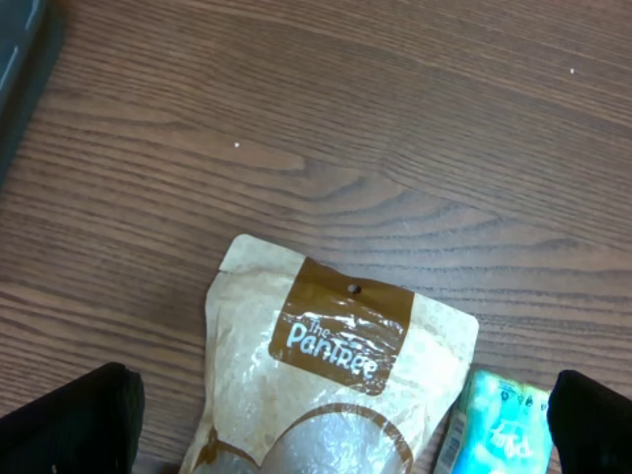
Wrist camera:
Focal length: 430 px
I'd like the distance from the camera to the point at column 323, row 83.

Roughly 28.3cm from the viewpoint.

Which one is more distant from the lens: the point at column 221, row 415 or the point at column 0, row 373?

The point at column 0, row 373 is farther.

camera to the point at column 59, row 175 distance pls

Its depth is about 26.6cm.

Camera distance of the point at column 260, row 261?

I'd say 25.0cm.

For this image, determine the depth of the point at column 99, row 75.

Maybe 27.8cm.

